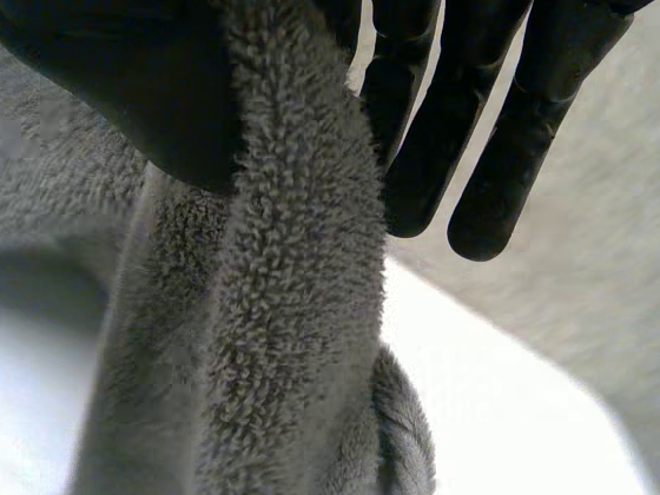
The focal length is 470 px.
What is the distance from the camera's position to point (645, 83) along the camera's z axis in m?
0.55

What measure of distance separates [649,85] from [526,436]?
0.44 metres

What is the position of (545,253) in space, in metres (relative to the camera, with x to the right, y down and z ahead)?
(0.293, 0.009, 0.627)

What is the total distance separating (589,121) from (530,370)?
0.33m

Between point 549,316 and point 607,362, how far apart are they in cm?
10.1

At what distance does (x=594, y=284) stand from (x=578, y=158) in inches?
6.75

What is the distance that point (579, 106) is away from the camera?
57.3 centimetres

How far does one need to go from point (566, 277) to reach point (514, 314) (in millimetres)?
86

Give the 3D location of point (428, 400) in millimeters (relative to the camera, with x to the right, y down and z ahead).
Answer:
(102, 159, 480)

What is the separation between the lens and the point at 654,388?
0.63m

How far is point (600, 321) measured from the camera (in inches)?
24.65

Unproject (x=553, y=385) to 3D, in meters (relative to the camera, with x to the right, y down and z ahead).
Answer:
(0.302, 0.187, 0.618)

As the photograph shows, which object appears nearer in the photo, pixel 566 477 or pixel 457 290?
pixel 566 477

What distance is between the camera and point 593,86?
56.4 centimetres

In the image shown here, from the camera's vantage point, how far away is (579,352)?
2.112 feet

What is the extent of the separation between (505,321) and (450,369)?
0.17m

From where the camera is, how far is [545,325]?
25.55 inches

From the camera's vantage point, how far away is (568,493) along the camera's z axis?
0.48m

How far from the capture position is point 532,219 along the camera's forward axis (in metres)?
0.62
